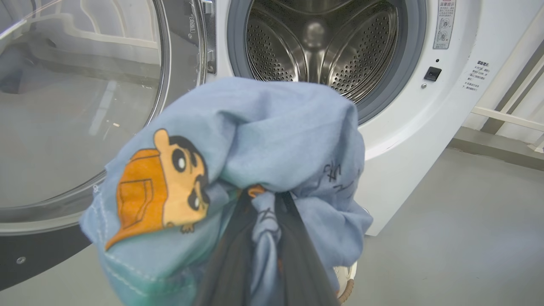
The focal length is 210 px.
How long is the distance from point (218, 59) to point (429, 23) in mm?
345

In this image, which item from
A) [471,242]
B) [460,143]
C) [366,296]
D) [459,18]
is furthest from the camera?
[460,143]

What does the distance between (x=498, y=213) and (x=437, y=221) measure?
33.5 cm

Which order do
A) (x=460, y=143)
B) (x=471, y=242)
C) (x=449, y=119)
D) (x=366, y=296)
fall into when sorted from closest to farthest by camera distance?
1. (x=449, y=119)
2. (x=366, y=296)
3. (x=471, y=242)
4. (x=460, y=143)

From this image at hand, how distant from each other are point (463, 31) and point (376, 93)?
148mm

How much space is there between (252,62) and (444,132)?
0.387 m

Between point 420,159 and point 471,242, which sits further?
point 471,242

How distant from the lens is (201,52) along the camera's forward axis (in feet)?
1.120

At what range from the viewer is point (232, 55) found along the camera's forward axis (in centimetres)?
37.1

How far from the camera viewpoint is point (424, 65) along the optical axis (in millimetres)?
339

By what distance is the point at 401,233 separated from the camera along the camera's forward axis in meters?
0.626

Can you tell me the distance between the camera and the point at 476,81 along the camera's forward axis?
324mm

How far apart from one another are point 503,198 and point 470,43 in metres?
0.952

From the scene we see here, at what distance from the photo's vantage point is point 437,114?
0.364 m

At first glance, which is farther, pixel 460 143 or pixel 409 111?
pixel 460 143

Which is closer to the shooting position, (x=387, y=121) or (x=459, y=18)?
(x=459, y=18)

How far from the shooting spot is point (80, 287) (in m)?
0.403

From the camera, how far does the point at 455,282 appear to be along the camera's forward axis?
52.1cm

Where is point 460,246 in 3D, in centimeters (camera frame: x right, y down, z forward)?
(58.0, 29.9, 61.7)

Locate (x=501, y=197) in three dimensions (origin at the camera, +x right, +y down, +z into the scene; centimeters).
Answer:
(98.5, 20.7, 84.5)

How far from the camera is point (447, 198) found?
792mm

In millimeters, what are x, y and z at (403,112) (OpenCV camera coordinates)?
(247, -69, 386)

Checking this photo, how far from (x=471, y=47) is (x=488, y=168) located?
1.113 m
